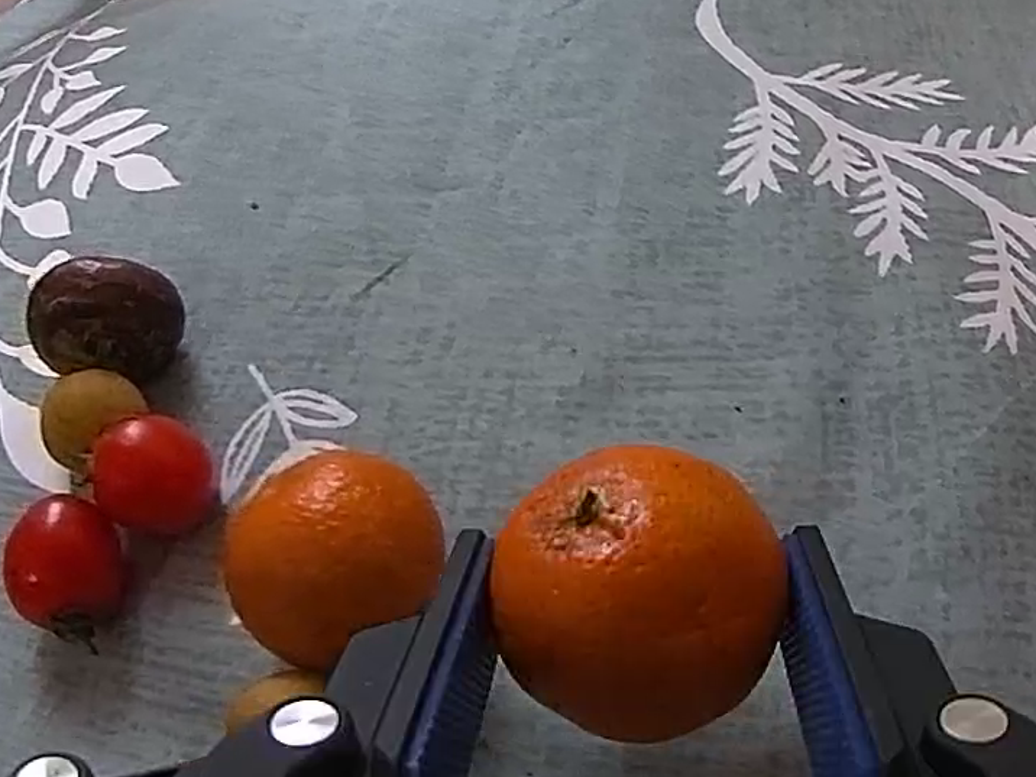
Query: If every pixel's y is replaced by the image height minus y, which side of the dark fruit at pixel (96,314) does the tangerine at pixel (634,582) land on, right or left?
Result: right
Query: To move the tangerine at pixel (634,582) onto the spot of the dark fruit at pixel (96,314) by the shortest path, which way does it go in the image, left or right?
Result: left
